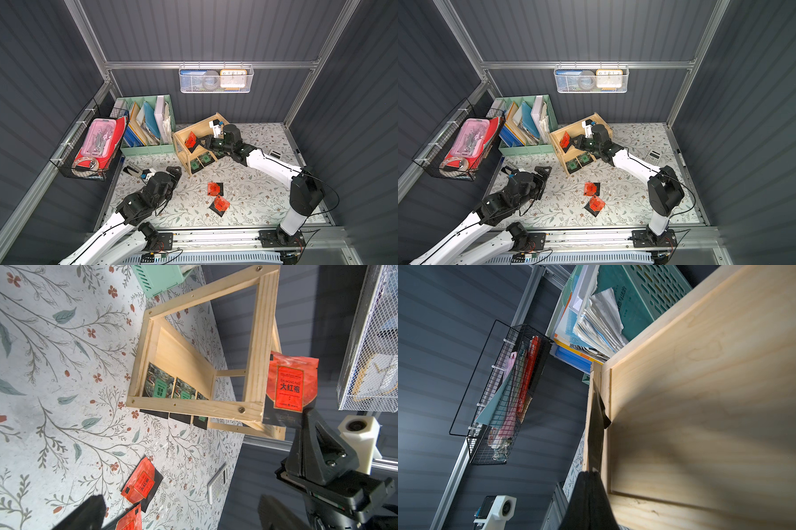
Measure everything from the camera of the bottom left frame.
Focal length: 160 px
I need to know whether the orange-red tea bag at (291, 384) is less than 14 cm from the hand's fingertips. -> No.
